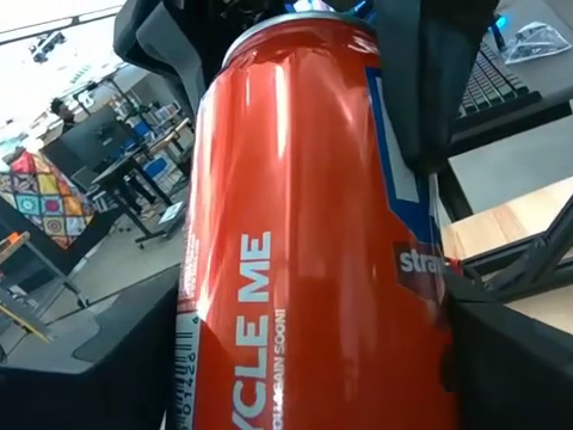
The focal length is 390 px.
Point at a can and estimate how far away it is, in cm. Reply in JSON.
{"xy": [314, 338], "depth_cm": 6.8}
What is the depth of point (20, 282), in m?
4.053
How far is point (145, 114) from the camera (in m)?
4.753
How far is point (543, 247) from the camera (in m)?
0.405
